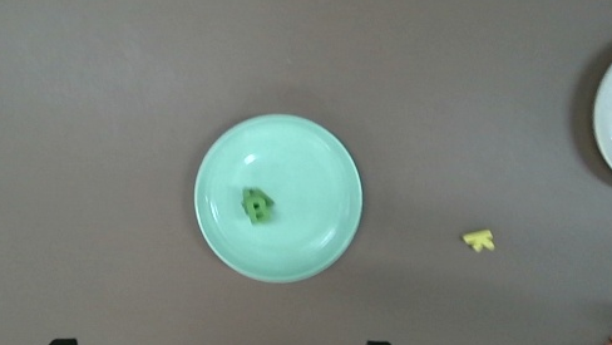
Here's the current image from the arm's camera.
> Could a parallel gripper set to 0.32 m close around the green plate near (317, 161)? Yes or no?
yes
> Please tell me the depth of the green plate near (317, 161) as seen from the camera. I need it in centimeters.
around 59.8 cm
